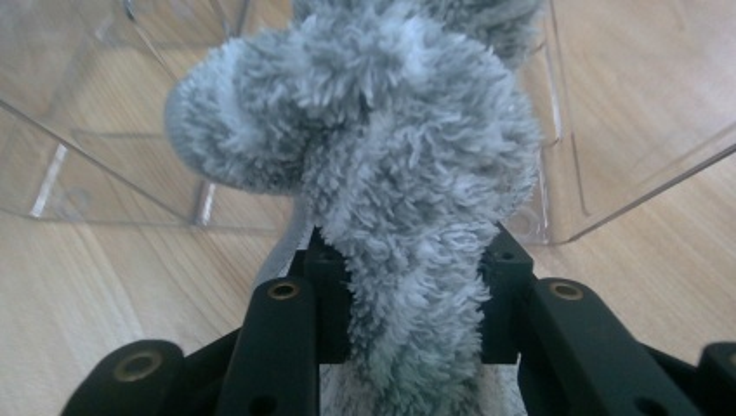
Find the distance between the surface at (172,338) and the camera.
A. 10.0 cm B. 15.2 cm
B. 15.2 cm
Could you estimate how far the surface at (183,117) is from the camera?
A. 8.0 cm B. 5.4 cm C. 3.7 cm
A. 8.0 cm
I need to know if the grey fluffy cloth at pixel (382,174) is closer than 6 cm to the camera.
A. Yes B. No
B. No
Is the surface at (311,182) more in the foreground than the surface at (249,266)?
A. No B. Yes
B. Yes
So how far is the grey fluffy cloth at pixel (382,174) from the surface at (172,338)?
A. 24.0 cm B. 12.9 cm
B. 12.9 cm
Which has the lower depth value, the surface at (705,276) or the surface at (384,260)?
A. the surface at (384,260) B. the surface at (705,276)
A. the surface at (384,260)
Along the viewing direction, how far away is the surface at (495,253)?
A. 3.2 cm B. 5.0 cm C. 7.9 cm
C. 7.9 cm
How far is the surface at (311,182) from the surface at (705,276)?
A. 80.2 cm B. 16.9 cm C. 36.8 cm
B. 16.9 cm
